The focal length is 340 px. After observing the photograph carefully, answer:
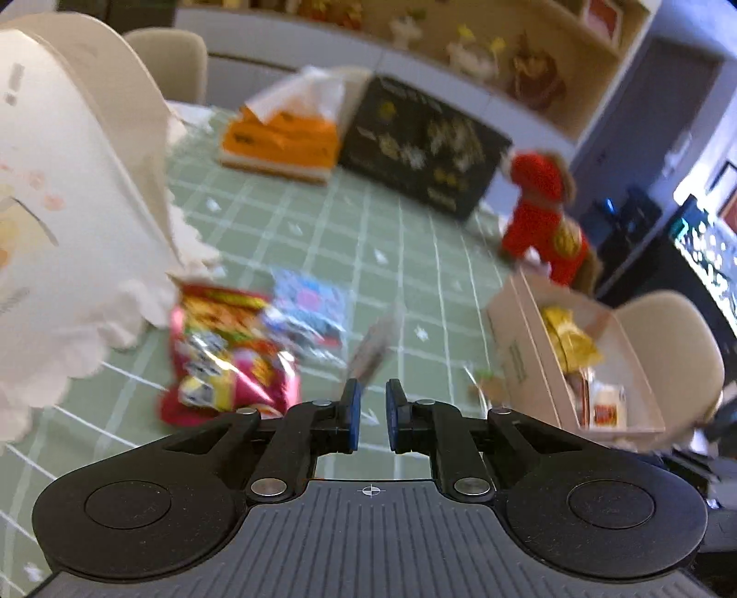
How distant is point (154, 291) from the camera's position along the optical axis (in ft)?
0.770

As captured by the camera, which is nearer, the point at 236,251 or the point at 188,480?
the point at 188,480

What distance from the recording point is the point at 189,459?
0.065 metres

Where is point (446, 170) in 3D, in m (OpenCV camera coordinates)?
(0.118, -0.202, 0.488)

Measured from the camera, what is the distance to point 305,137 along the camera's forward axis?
1.323 ft

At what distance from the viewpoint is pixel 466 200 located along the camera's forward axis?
0.506 metres

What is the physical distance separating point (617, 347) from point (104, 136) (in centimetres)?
60.2

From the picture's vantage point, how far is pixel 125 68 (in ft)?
1.027

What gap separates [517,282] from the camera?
1.163 ft

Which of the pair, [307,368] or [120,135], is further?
[120,135]

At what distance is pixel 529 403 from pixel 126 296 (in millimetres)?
353

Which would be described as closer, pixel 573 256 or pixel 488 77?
pixel 573 256

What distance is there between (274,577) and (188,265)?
0.903 feet

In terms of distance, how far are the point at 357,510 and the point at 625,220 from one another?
2.428m

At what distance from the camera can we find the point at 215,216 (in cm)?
33.5

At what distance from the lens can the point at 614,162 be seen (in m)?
2.079

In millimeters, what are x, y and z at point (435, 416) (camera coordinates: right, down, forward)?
(20, 33, 97)

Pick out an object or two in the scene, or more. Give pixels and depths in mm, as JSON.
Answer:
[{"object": "red plush toy", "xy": [544, 216], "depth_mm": 455}, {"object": "blue packet", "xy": [309, 304], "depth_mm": 282}, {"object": "pink cardboard box", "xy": [507, 331], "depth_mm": 348}, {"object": "orange tissue box", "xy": [281, 143], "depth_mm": 394}, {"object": "red snack bag", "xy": [221, 364], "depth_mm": 214}, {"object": "grey-brown snack packet", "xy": [373, 350], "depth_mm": 166}]
